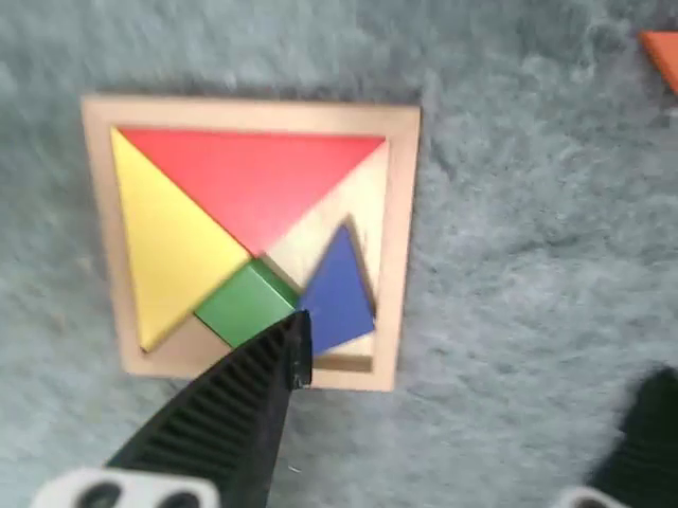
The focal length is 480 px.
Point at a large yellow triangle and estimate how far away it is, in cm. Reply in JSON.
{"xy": [171, 255], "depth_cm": 19.0}
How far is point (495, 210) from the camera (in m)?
0.185
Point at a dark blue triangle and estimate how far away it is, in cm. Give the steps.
Location: (339, 291)
Opposite edges: (299, 299), (364, 280)
Size in pixels = sqrt((364 - 299)^2 + (299 - 280)^2) = 68 px
Physical size: about 2.8 cm
Distance = focal length * physical size / size in pixels = 480 * 2.8 / 68 = 19.8 cm
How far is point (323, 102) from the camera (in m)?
0.173
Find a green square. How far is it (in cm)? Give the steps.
Location: (246, 305)
Opposite edges: (217, 334), (278, 277)
Size in pixels = sqrt((278 - 217)^2 + (334 - 277)^2) = 83 px
Physical size: about 3.6 cm
Distance = focal length * physical size / size in pixels = 480 * 3.6 / 83 = 20.8 cm
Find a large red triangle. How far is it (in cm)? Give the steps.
Location: (255, 175)
Opposite edges: (248, 250), (253, 133)
Size in pixels = sqrt((253 - 248)^2 + (250 - 133)^2) = 117 px
Physical size: about 4.4 cm
Distance = focal length * physical size / size in pixels = 480 * 4.4 / 117 = 18.1 cm
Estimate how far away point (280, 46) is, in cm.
16.7
